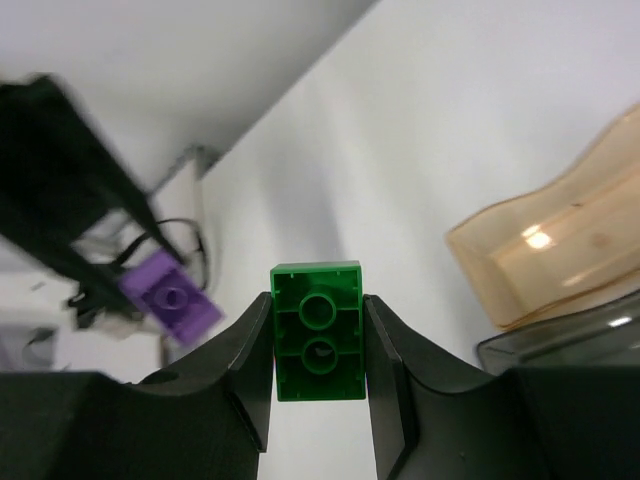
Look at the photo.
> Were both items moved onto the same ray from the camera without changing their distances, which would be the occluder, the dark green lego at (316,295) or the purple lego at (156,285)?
the dark green lego
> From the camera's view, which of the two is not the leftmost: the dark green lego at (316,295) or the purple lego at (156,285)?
the dark green lego
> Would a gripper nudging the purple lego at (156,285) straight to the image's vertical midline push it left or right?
right
